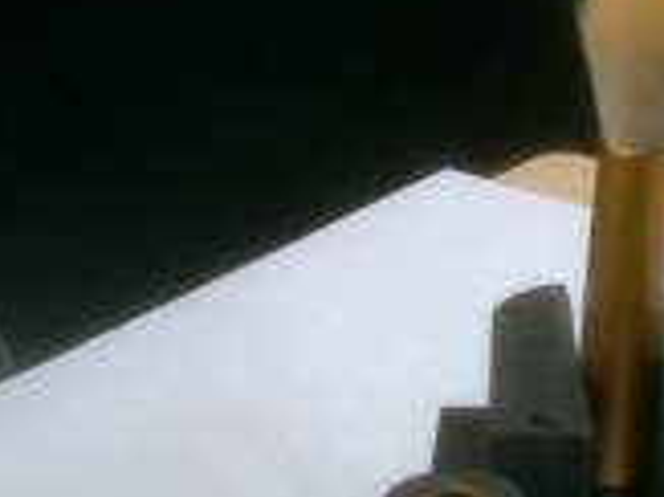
The distance from the camera to the brush at pixel (629,274) is 8.3 cm.
The distance from the camera to the spot at (368,454) is 36.6 cm.
Relative to the camera, the spot at (144,136) is deeper than the spot at (494,205) by 54.4 cm.
